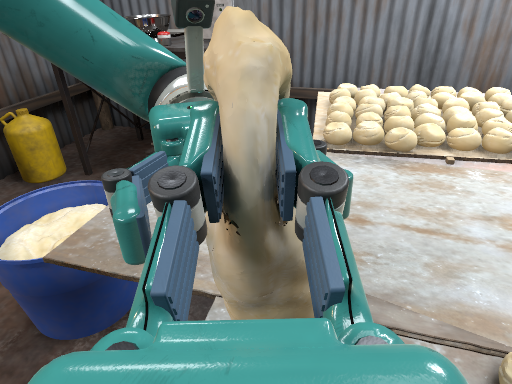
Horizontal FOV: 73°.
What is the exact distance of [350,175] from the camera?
0.17 metres

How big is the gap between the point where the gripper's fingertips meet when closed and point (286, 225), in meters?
0.04

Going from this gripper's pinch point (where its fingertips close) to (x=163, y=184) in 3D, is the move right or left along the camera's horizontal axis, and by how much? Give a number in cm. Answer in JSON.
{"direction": "left", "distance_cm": 2.5}

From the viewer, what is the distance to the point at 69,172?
2328 millimetres

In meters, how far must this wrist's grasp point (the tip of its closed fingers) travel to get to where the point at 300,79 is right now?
2.48

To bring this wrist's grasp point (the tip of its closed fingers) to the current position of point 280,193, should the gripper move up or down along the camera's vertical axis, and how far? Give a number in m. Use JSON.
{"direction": "down", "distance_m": 0.018}

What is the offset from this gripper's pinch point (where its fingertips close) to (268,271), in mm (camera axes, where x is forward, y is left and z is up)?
(11, -8, -51)

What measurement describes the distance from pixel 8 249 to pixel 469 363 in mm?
1297

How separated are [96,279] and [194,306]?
1.251 feet

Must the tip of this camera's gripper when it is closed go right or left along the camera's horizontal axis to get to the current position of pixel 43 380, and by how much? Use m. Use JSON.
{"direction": "left", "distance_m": 0.030}

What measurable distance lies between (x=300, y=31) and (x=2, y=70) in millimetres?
1928

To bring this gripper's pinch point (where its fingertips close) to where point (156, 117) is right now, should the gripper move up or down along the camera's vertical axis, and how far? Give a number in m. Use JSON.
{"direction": "up", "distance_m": 0.031}

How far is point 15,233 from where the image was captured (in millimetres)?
1215

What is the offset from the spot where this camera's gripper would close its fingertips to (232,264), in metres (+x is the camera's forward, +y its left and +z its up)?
(0.009, 0.007, -0.048)

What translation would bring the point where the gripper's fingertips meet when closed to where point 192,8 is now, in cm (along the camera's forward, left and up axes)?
(7.8, 3.7, 9.5)

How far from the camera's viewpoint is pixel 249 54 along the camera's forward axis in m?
0.12

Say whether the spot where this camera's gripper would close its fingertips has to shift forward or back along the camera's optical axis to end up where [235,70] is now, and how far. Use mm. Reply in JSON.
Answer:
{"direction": "back", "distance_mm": 21}

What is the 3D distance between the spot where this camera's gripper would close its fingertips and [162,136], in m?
0.10

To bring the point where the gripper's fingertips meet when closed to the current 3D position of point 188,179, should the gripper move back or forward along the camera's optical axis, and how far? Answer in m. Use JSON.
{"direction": "back", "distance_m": 0.032}

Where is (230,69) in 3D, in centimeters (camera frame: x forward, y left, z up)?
(11.5, 0.8, 4.1)
